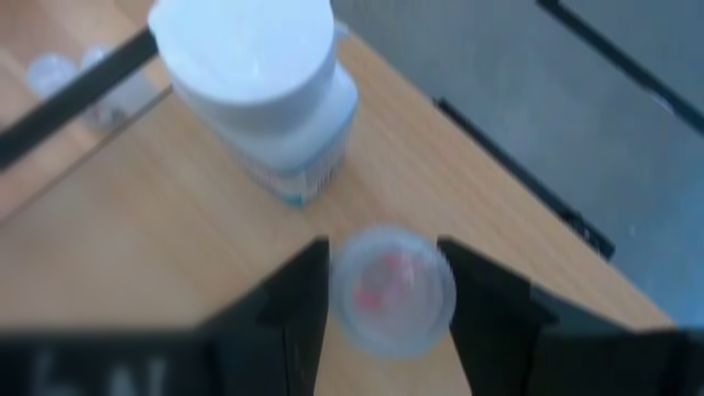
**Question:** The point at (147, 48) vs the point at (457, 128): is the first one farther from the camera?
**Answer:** no

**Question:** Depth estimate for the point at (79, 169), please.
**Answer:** about 0.146m

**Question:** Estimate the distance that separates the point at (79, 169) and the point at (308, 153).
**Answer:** about 0.112m

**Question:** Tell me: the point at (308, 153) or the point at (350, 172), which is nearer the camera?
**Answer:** the point at (308, 153)

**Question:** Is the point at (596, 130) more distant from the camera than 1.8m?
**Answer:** no

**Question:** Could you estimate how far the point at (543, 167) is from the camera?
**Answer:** about 1.217m

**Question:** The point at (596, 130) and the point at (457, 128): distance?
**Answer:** about 1.404m

